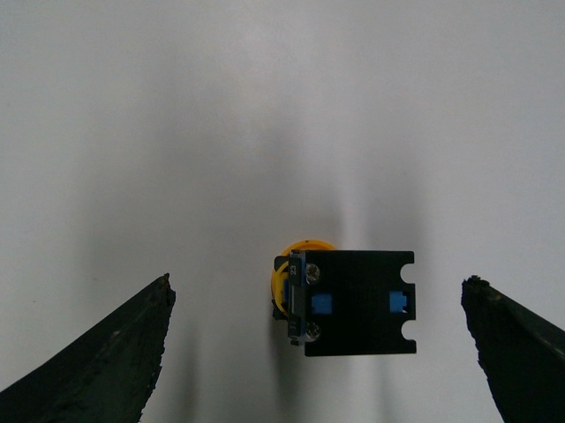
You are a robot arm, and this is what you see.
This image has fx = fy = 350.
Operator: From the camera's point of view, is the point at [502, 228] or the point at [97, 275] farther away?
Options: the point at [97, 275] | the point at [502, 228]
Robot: the point at [502, 228]
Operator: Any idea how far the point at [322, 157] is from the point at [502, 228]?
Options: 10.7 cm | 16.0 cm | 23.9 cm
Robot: 10.7 cm
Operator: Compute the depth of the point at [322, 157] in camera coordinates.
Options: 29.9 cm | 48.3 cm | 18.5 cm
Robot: 18.5 cm
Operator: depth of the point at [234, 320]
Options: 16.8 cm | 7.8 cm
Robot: 16.8 cm
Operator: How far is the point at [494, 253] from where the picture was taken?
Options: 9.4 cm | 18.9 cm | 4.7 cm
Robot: 18.9 cm
